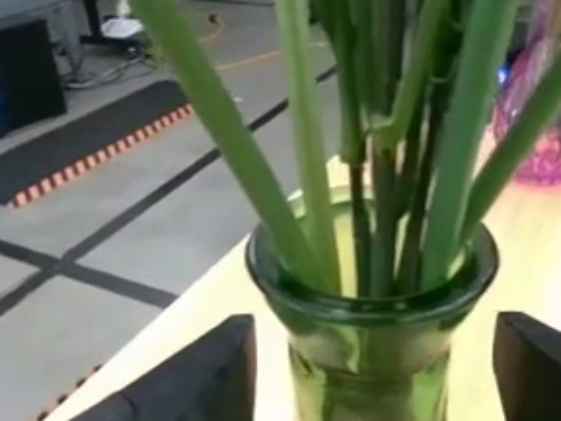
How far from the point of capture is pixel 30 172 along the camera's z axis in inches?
109.22

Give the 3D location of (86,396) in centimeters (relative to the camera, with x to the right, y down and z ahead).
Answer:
(-7.3, 7.0, 24.0)

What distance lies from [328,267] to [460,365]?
0.558 ft

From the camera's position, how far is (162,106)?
337.7cm

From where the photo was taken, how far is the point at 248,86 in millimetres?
3599

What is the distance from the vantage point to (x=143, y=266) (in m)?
2.101

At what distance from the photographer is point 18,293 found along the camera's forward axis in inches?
79.07

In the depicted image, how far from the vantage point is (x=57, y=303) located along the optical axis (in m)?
1.951

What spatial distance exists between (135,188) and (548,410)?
2.588 meters

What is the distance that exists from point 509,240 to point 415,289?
0.246 metres

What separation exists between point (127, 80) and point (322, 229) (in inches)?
151.06

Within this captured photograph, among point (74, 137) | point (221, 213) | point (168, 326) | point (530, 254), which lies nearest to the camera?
point (168, 326)

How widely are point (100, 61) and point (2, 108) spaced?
1111mm

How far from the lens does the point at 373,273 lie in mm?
88

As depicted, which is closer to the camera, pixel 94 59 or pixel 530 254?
pixel 530 254

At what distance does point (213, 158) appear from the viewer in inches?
109.93

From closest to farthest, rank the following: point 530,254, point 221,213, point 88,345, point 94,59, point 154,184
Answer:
point 530,254 → point 88,345 → point 221,213 → point 154,184 → point 94,59

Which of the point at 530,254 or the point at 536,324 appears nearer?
the point at 536,324

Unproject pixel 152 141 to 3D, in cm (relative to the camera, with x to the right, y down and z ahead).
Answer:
(-59.0, -32.0, 300.5)

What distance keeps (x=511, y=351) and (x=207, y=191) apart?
2448mm

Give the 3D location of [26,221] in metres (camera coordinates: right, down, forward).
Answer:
(-0.941, 0.042, 2.407)

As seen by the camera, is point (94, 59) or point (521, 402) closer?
point (521, 402)

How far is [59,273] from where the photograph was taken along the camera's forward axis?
82.30 inches
